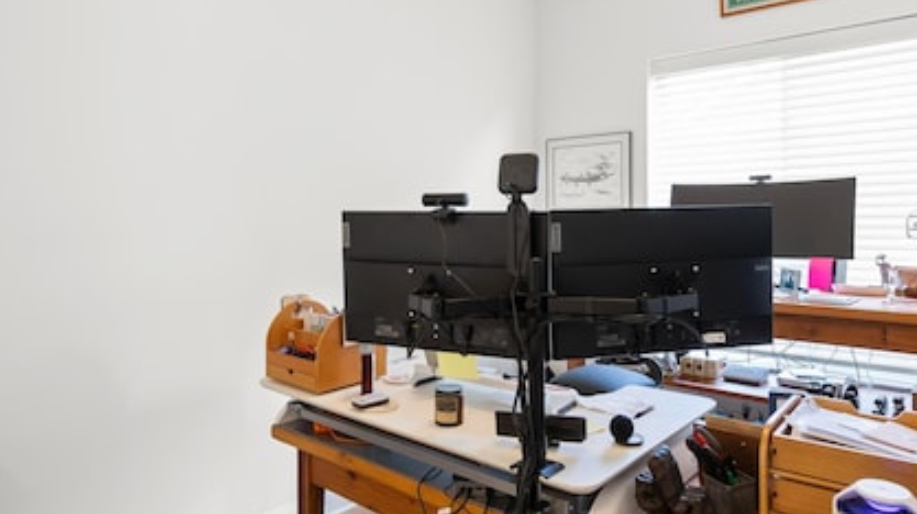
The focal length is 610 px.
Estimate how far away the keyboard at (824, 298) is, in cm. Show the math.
Edges: (799, 296), (856, 302)
Physical span ≈ 22.8 cm
Apparent span = √((856 − 799)² + (302 − 296)²) = 57 px
Depth = focal length × physical span / apparent span = 610 × 22.8 / 57 = 244.0 cm
